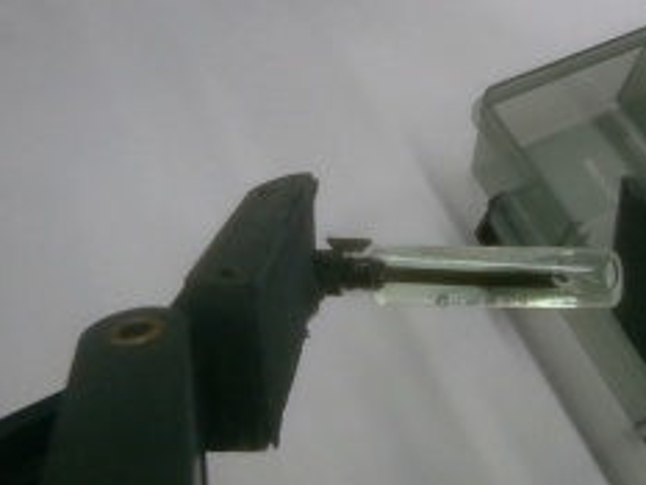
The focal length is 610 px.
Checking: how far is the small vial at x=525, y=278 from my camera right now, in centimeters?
8.8 cm
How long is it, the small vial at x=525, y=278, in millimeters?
42 mm
